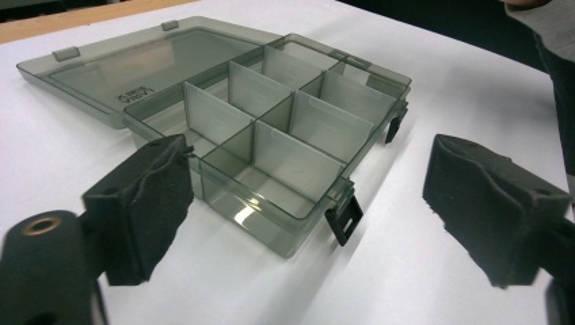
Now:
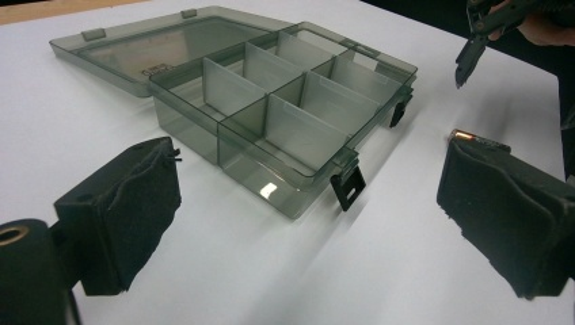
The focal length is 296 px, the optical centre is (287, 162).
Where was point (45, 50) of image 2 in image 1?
[13, 76]
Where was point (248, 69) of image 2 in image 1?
[234, 88]
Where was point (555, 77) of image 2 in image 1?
[547, 76]
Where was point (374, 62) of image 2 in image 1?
[366, 75]
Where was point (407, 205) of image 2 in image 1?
[408, 231]
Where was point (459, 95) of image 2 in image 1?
[454, 102]
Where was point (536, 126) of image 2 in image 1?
[534, 132]
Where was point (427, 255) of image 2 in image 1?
[433, 289]
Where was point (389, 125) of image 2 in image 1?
[385, 141]
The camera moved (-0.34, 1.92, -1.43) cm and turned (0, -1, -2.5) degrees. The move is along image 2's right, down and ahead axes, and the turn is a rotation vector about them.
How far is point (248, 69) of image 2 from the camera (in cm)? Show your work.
In image 1: (234, 88)
Lens distortion: small
With the camera's turn undone = (234, 88) rotated by (0, 1, 2.5) degrees = (243, 86)
Disparity in y = 86 - 69 = 17 px
Pixels from centre = 86 - 162 = -76 px
Depth = (focal length * move down - pixels from centre * move ahead) / disparity = (296 * 1.92 - (-76) * (-1.43)) / 17 = (568.32 - 108.68) / 17 = 459.64 / 17 = 27.0 cm
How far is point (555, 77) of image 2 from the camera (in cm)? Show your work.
In image 1: (547, 76)
Lens distortion: small
With the camera's turn undone = (547, 76) rotated by (0, 1, 2.5) degrees = (560, 86)
Disparity in y = 86 - 77 = 9 px, too small to triangulate
Depth by eye ~ 46.3 cm
